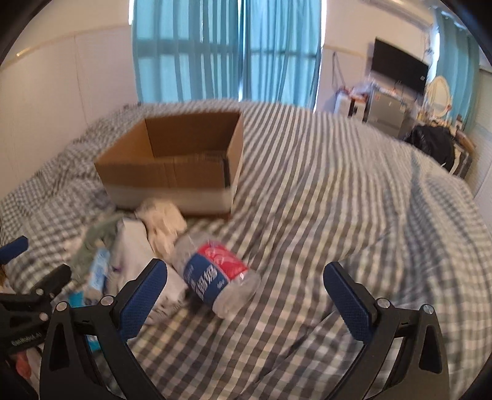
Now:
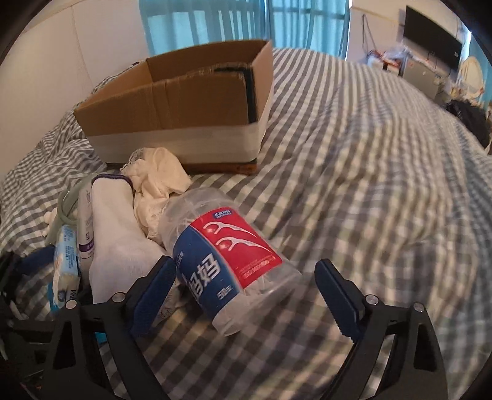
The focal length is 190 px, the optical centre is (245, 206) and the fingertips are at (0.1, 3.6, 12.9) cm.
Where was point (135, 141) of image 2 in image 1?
[147, 194]
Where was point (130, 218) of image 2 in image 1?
[148, 248]
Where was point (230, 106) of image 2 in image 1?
[214, 179]
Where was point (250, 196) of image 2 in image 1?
[227, 234]
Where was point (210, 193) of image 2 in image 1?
[201, 233]
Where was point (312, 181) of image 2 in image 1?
[268, 223]
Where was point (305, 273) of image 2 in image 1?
[262, 281]
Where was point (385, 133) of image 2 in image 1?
[328, 182]
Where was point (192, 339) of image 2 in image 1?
[193, 326]
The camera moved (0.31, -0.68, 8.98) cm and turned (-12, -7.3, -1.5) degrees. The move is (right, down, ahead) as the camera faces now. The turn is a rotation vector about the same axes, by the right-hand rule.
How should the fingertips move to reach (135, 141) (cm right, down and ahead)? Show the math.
In image 1: (147, 194)
Lens distortion: too large to triangulate
Estimated depth ≈ 15.9 cm
Right of the camera ≈ -11.0 cm
Down from the camera ≈ -6.6 cm
Offset = (right, down, depth) - fingertips = (-11.0, -6.6, 15.9) - (0.1, 3.6, 12.9) = (-11.1, -10.2, 3.0) cm
Between the fingers? no
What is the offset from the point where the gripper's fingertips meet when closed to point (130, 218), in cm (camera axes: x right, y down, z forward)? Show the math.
In image 1: (148, 248)
Lens distortion: noticeable, but triangulation still works here
Corrected for the turn = (148, 248) rotated by (12, 7.3, 1.5) degrees = (178, 204)
Disparity in x = 178 - 130 = 48 px
Pixels from centre = 178 - 245 = -67 px
Depth = (focal length × move right - pixels from centre × move ahead) / disparity = (190 × 0.31 - (-67) × 8.98) / 48 = (58.9 - (-601.66)) / 48 = 660.56 / 48 = 13.8 cm
Right of the camera ≈ -9.7 cm
Down from the camera ≈ 1.0 cm
Offset = (right, down, depth) - fingertips = (-9.7, 1.0, 13.8) - (0.1, 3.6, 12.9) = (-9.8, -2.6, 0.9) cm
Between the fingers? no
